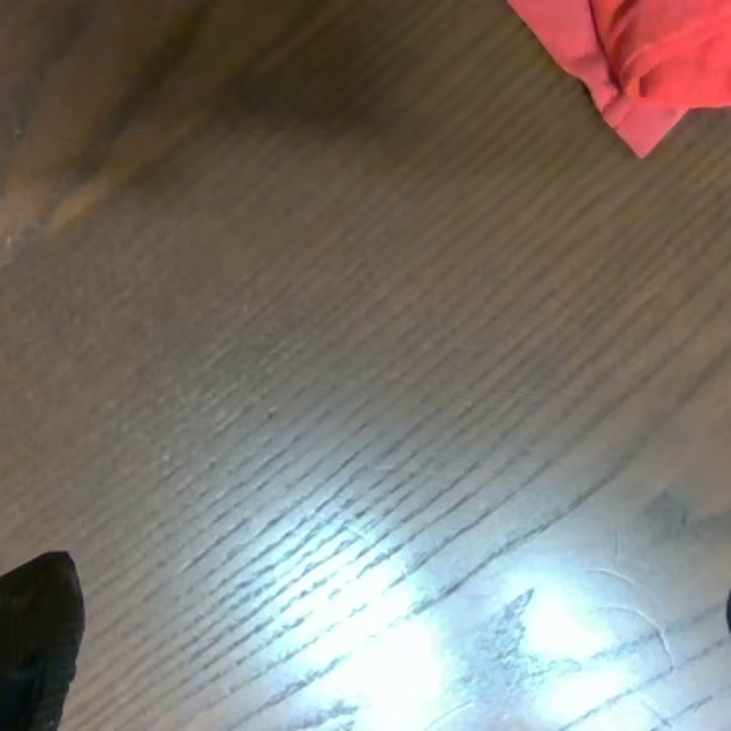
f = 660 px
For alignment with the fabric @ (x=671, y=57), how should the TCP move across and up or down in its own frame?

76 millimetres right and 73 millimetres up

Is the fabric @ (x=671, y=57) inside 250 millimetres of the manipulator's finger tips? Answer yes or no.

Yes

